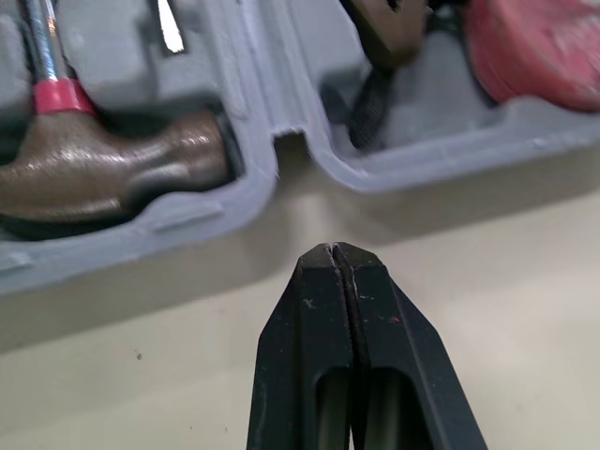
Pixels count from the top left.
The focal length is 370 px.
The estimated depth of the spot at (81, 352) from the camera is 92 mm.
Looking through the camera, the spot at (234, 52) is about 87 mm away.
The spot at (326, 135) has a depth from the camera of 86 mm.
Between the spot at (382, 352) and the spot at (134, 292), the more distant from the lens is the spot at (134, 292).
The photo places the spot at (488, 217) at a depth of 101 mm.
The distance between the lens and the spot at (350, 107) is 91 mm.
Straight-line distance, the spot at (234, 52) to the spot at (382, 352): 74 mm.
